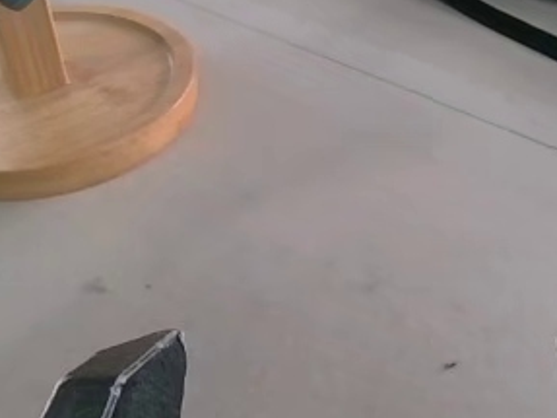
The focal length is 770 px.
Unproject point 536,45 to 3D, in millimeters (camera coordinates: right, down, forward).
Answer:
(107, -67, 319)

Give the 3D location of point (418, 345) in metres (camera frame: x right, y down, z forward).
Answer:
(0.036, 0.035, 0.196)

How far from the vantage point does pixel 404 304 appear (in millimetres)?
209

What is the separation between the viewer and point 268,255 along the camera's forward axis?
22.7 cm

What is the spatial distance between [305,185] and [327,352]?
0.243ft

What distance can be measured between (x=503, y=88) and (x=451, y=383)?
0.491ft

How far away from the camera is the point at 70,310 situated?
21.3 cm

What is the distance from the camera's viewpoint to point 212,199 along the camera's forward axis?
251 millimetres

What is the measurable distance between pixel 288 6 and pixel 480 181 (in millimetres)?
149

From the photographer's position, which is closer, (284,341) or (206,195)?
(284,341)

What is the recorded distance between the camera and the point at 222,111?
0.29m

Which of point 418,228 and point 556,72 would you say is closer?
point 418,228

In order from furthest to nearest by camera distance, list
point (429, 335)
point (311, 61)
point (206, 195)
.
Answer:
point (311, 61) → point (206, 195) → point (429, 335)

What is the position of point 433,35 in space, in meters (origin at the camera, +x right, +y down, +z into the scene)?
(0.067, -0.074, 0.333)

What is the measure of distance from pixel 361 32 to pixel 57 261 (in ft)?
0.57

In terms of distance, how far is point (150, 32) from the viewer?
320 mm

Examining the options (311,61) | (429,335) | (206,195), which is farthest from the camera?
(311,61)

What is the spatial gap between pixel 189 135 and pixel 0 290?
92 mm

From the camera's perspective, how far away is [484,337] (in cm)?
19.7

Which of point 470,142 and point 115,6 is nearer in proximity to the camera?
point 470,142

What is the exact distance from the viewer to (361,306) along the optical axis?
0.21 metres

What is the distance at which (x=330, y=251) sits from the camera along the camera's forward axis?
0.23 meters

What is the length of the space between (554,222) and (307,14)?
16.6cm
